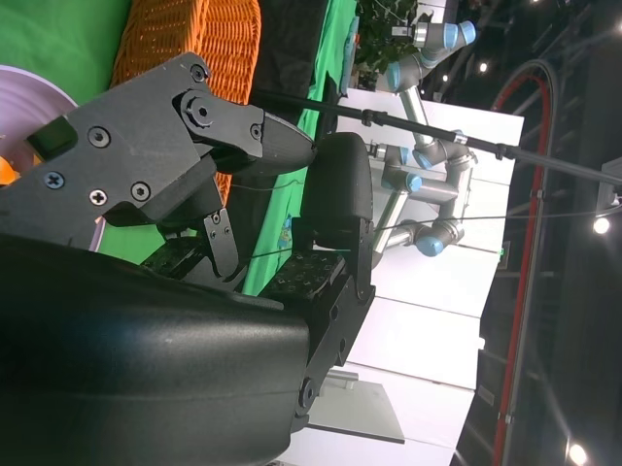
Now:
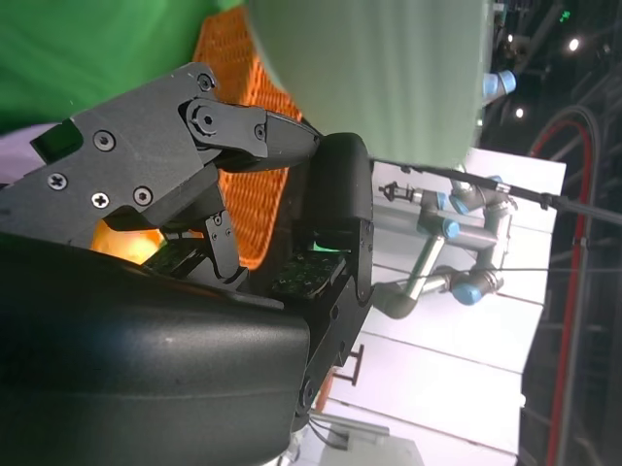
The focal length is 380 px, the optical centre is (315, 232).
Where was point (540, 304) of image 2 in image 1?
[498, 253]
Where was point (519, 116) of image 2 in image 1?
[483, 70]
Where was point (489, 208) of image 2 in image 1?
[450, 162]
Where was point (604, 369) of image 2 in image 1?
[553, 310]
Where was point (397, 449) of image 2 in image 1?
[366, 392]
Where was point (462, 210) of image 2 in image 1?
[425, 164]
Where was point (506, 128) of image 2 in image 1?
[470, 83]
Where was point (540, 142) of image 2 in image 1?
[503, 96]
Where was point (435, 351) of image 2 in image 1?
[401, 302]
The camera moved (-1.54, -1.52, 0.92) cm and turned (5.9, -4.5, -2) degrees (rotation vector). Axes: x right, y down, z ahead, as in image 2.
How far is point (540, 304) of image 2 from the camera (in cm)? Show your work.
Match in image 1: (498, 253)
Lens distortion: small
Corrected for the turn = (498, 253) rotated by (-5.9, 4.5, 2) degrees = (537, 302)
Parallax in x = 537 - 540 = -3 px, too small to triangulate
Estimated depth ≈ 182.5 cm
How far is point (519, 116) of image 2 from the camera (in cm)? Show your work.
Match in image 1: (483, 70)
Lens distortion: small
Corrected for the turn = (483, 70) rotated by (-5.9, 4.5, 2) degrees = (518, 116)
Parallax in x = 518 - 519 = -1 px, too small to triangulate
Estimated depth ≈ 518.8 cm
